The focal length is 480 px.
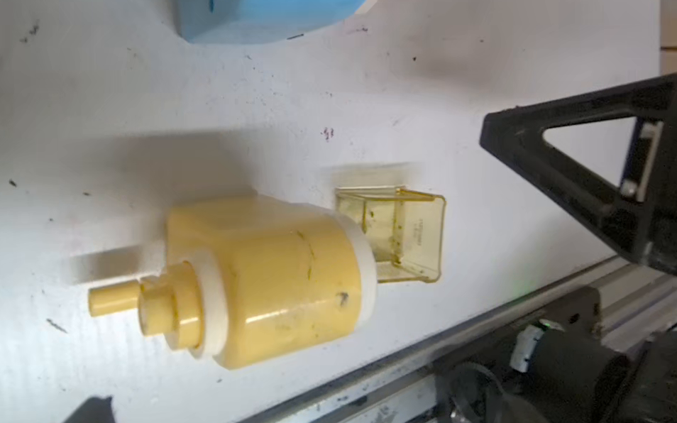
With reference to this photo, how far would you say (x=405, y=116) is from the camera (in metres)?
0.29

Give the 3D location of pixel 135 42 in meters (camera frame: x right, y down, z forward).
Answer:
(-0.090, -0.070, 0.196)

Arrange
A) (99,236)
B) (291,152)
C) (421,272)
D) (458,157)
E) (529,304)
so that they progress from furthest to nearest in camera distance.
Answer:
(529,304) → (458,157) → (421,272) → (291,152) → (99,236)

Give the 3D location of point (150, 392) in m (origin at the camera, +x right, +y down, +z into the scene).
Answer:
(-0.088, 0.078, 0.226)

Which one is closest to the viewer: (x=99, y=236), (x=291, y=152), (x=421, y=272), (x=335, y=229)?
(x=335, y=229)

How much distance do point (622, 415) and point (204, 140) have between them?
0.924 ft

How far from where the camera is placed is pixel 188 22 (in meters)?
0.19

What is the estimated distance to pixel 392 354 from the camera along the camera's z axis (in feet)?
1.05

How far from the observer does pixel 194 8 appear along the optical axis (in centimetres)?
18.5

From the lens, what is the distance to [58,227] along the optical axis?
0.628ft

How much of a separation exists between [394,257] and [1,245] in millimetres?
202

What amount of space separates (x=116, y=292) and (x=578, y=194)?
19.6 centimetres

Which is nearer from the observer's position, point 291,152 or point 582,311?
point 291,152

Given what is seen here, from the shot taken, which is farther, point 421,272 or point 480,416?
point 480,416

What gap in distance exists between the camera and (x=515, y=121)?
22.4 cm

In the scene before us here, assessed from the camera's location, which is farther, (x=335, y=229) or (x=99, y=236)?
(x=99, y=236)

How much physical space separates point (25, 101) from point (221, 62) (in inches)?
3.33

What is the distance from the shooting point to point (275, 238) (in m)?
0.17

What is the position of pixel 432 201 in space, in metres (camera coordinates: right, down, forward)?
(0.052, -0.006, 0.275)

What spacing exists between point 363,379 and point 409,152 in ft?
0.43

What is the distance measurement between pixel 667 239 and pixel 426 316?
0.17 m

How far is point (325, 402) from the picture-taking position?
0.936 feet

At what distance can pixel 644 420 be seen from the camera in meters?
0.29
